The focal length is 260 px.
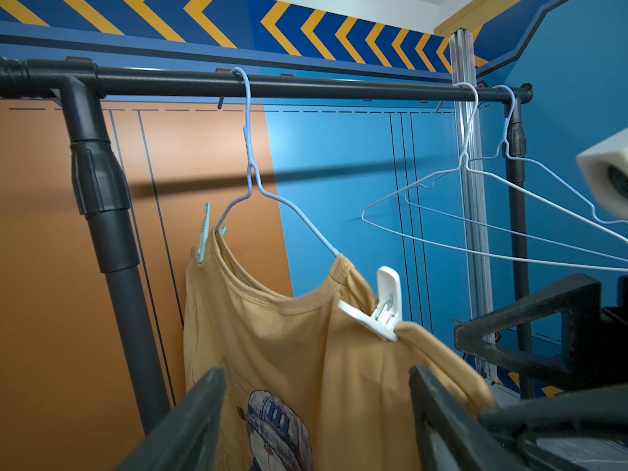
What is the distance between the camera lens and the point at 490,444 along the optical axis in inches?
2.49

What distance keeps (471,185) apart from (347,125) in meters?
0.43

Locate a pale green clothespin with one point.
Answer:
(204,235)

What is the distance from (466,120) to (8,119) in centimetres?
93.5

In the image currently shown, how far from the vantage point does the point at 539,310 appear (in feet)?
0.49

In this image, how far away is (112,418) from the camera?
40.8 cm

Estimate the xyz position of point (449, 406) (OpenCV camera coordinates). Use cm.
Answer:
(3.9, 4.6, 7.6)

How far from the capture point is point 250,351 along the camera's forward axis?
305mm

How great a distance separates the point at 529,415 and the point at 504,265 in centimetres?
80.4

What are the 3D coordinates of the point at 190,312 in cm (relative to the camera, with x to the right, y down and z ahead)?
(-18.5, 10.7, 40.1)

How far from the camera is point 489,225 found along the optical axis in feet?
2.52

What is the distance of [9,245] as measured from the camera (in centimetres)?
34.7

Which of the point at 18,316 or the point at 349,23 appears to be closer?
the point at 18,316

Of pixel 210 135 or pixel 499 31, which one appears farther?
pixel 499 31

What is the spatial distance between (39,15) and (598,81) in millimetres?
953

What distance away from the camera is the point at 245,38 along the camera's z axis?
47.4 cm

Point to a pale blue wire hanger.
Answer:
(250,163)

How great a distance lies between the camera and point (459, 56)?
0.72 meters

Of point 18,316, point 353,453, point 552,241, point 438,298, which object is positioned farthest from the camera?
point 438,298
